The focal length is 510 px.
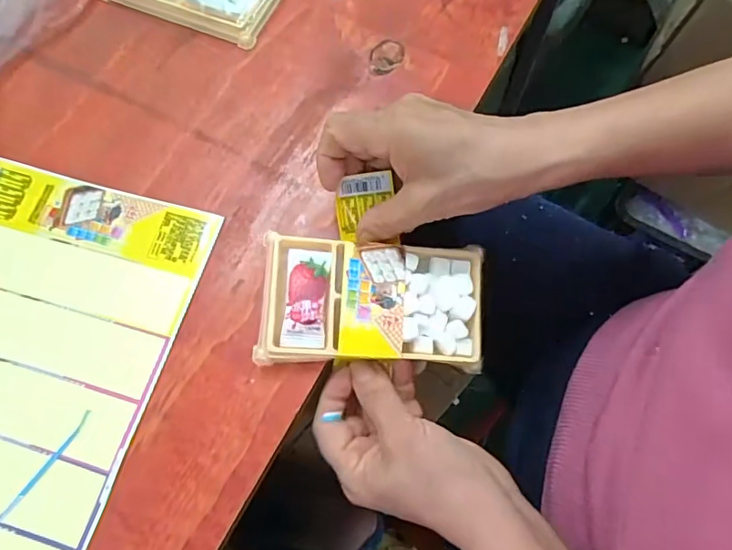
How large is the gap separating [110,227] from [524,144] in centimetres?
26.4

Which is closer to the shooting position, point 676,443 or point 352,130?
point 676,443

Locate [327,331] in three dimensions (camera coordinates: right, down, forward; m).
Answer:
(-0.022, 0.033, 0.296)

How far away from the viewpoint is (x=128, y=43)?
0.39 m

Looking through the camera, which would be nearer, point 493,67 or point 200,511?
point 200,511

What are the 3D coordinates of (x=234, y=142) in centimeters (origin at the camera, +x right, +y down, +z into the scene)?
(-9.2, -9.3, 35.6)

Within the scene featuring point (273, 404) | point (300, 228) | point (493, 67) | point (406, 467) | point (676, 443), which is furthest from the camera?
point (493, 67)

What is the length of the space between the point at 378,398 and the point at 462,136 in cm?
15.2

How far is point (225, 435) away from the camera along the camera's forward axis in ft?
0.95

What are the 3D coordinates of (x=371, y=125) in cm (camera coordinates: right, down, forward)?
(0.3, -8.1, 27.6)

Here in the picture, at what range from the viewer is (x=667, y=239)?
759 millimetres

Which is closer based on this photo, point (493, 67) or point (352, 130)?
point (352, 130)

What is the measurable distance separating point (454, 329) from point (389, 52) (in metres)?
0.21

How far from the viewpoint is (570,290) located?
0.39 meters

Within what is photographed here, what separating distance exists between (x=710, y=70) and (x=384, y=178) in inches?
7.68

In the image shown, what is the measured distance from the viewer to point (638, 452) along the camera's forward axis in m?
0.24

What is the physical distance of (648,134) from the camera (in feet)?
0.90

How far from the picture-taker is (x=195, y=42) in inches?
15.08

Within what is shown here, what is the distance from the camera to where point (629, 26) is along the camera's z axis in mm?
1134

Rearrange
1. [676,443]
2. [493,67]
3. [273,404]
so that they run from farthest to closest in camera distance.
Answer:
1. [493,67]
2. [273,404]
3. [676,443]

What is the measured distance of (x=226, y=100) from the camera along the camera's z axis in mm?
366

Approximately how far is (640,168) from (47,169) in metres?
0.38

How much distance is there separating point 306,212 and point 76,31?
9.38 inches
